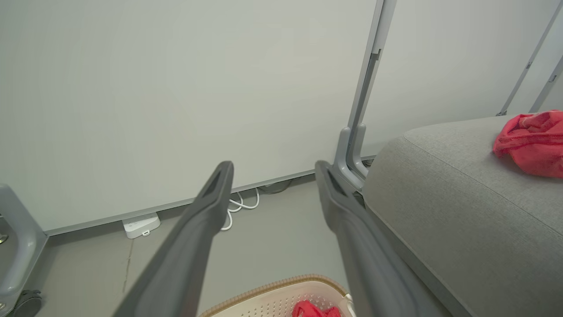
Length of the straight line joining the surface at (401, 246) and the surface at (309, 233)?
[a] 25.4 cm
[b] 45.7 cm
a

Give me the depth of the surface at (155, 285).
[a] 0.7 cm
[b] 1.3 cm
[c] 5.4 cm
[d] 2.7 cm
c

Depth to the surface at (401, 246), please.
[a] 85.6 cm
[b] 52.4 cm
b

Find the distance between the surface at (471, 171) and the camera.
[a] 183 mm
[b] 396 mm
b

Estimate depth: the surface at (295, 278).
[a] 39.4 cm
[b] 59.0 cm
a

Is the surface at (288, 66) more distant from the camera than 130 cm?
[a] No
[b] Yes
a

